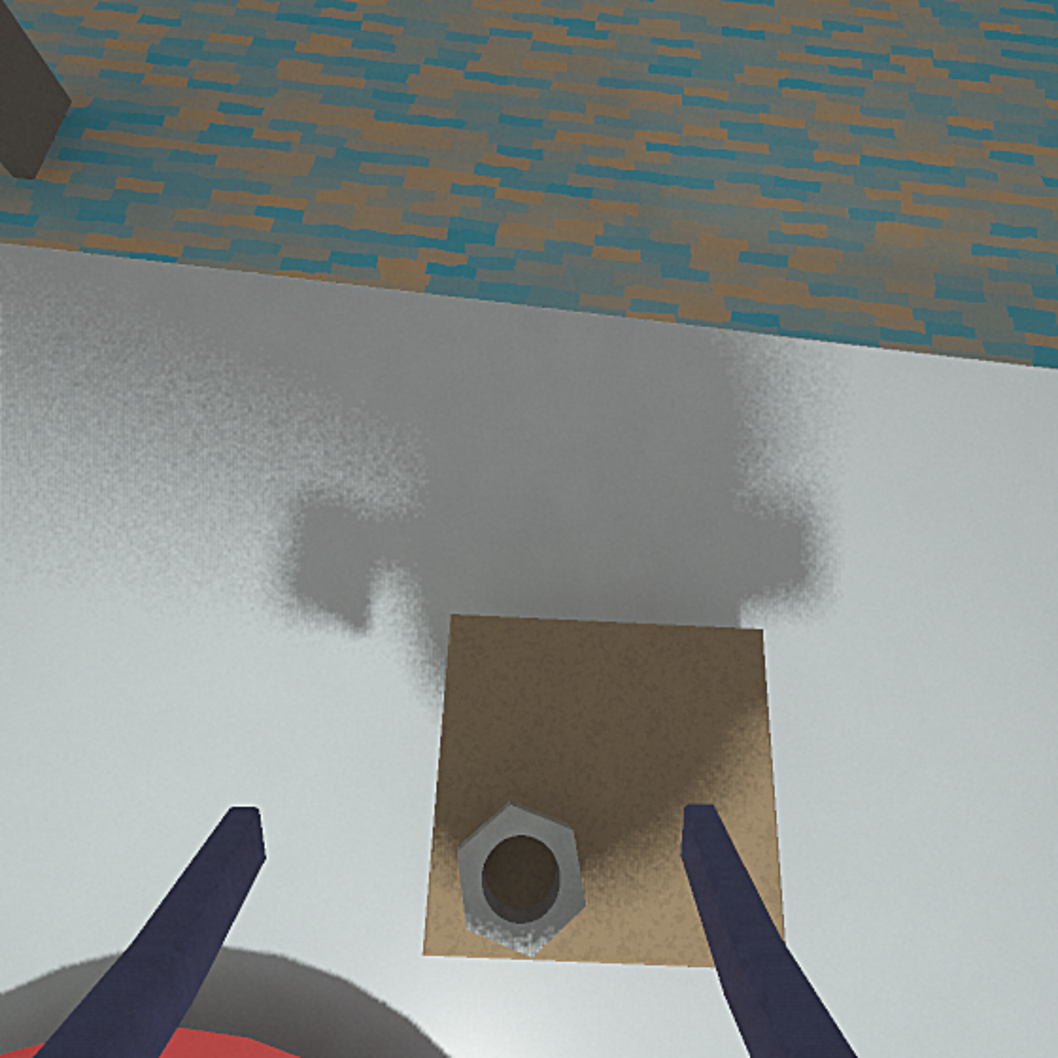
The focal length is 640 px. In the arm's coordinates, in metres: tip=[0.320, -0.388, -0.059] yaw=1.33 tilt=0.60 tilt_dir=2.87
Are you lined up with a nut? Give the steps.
Nut: pixel (529, 919)
Going straight down, the gripper lands at: (480, 815)
Gap right in the image ≈ 0.012 m
Gap up in the image ≈ -0.019 m
Image right, in the arm's axes = (cos(yaw), sin(yaw)) = (cos(1.33), sin(1.33)) = (0.238, 0.971)
Image up, in the arm's axes = (-sin(yaw), cos(yaw)) = (-0.971, 0.238)
Move = gap right × image right + gap up × image up = 0.012 × (0.238, 0.971) + (-0.019) × (-0.971, 0.238) = (0.021, 0.007) m
Goal = tip + move = (0.320, -0.388) + (0.021, 0.007) = (0.341, -0.381) m
Length of the move = √(0.021² + 0.007²) = 0.022 m
Lined up (within 0.02 m)? 0.022 ≥ 0.02, so no
